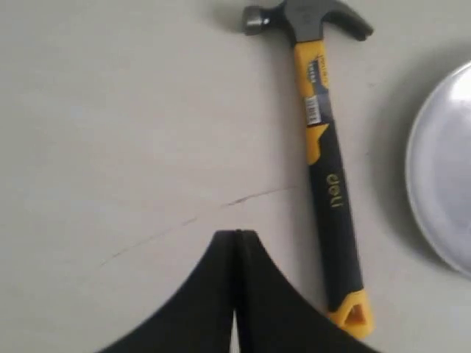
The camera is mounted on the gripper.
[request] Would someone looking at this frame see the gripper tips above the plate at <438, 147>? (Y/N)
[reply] N
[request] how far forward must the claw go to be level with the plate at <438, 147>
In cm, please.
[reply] 19.6 cm
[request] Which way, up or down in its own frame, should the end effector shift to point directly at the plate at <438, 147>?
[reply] down
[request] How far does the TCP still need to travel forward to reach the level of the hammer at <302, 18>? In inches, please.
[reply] 8.9 in
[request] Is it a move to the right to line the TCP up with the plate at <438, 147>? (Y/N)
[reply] Y
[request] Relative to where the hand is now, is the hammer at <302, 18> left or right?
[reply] right
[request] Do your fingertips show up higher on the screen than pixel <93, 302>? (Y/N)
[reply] Y
